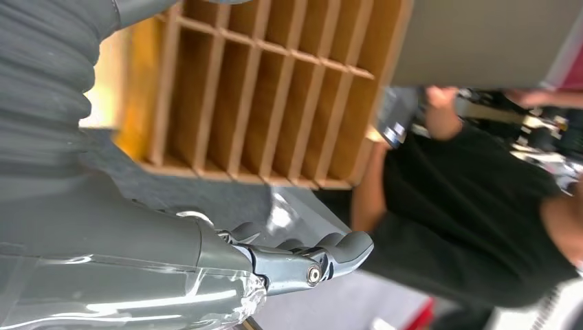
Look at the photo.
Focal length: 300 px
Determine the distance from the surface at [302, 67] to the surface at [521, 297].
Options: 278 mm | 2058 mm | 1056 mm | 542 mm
542 mm
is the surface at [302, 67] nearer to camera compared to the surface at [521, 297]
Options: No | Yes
Yes
